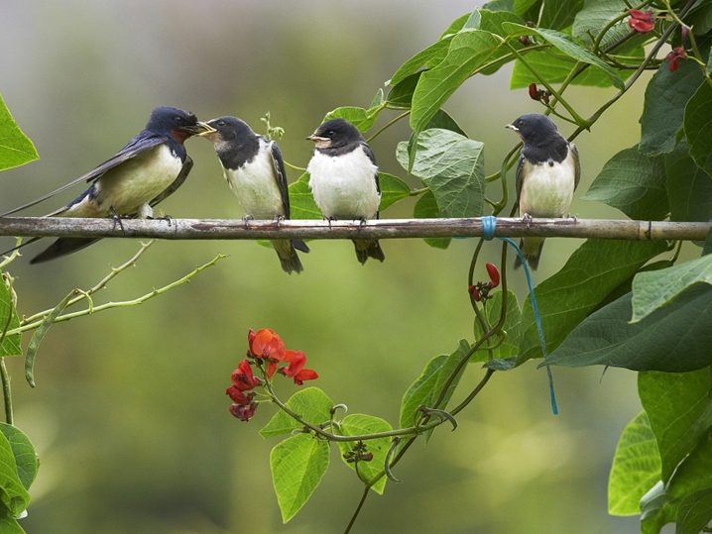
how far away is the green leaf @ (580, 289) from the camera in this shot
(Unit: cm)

approx. 87.4 cm

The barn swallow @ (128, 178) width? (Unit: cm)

approx. 5.2 cm

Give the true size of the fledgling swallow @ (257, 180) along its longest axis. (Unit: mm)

approx. 139 mm

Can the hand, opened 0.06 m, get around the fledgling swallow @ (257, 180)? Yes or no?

yes

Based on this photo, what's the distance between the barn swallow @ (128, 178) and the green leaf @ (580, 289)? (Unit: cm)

approx. 35.3 cm

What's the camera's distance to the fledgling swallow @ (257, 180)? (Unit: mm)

approx. 1090 mm

